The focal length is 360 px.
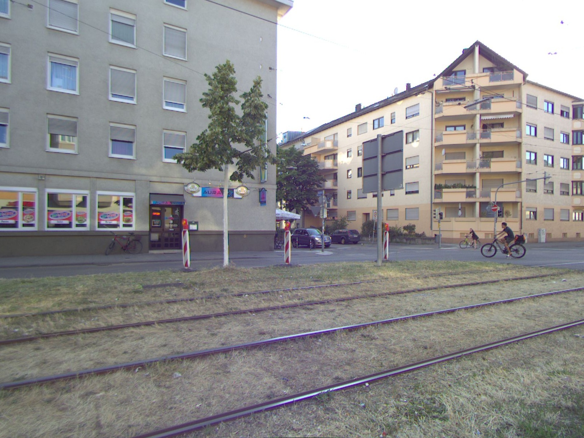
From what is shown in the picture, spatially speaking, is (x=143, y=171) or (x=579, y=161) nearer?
(x=143, y=171)

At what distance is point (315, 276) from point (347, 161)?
4201 centimetres

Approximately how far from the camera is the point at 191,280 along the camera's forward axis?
27.2 feet

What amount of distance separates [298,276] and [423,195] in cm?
3260

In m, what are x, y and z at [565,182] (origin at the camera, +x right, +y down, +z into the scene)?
(31.11, -3.96, 39.64)

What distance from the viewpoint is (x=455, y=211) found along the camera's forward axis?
122 ft

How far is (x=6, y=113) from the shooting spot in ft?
53.0

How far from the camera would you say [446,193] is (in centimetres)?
3524

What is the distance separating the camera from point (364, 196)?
4643 cm

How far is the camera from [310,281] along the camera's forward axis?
8.51 meters

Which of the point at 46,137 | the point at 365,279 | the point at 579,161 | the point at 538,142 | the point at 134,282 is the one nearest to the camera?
the point at 134,282

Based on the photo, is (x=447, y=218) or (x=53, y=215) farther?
(x=447, y=218)

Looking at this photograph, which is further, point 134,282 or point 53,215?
point 53,215

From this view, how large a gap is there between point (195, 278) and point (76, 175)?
12379 mm

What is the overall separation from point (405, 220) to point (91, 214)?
32.0 metres

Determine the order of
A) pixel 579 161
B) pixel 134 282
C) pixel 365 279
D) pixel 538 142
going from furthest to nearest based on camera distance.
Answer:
pixel 579 161 → pixel 538 142 → pixel 365 279 → pixel 134 282

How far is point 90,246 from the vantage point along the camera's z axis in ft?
58.0

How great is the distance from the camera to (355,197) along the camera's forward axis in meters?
48.0

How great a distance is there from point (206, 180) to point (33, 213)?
8013 millimetres

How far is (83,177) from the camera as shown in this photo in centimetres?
1757

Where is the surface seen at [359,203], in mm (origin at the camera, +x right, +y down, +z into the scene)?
(8965, -2006, 47339)

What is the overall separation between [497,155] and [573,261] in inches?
924

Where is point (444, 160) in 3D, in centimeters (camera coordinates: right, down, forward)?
(1517, -556, 3528)
